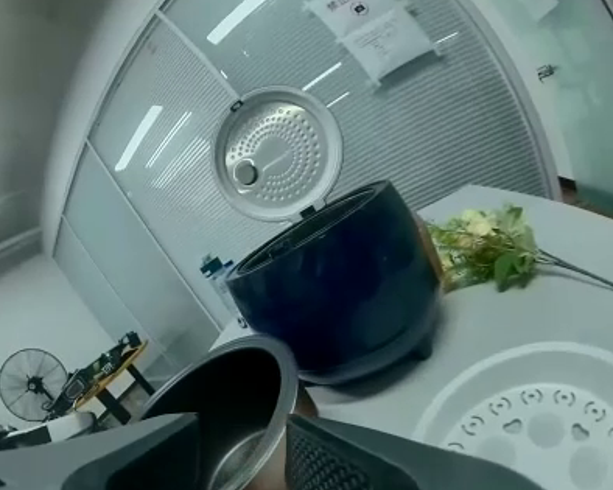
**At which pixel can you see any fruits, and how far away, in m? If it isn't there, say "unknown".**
unknown

**Between the spot at (145,302) and the spot at (346,257), what's closest to the camera?**
That would be the spot at (346,257).

**how far away is the spot at (157,299) from the camera in this shot
Report lengths in m.**
The spot at (157,299) sits about 1.712 m away.

**What's the depth to the pot at (231,450), in m? If it isn't there, say "unknown".**
Roughly 0.218 m from the viewpoint.

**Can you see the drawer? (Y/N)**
N

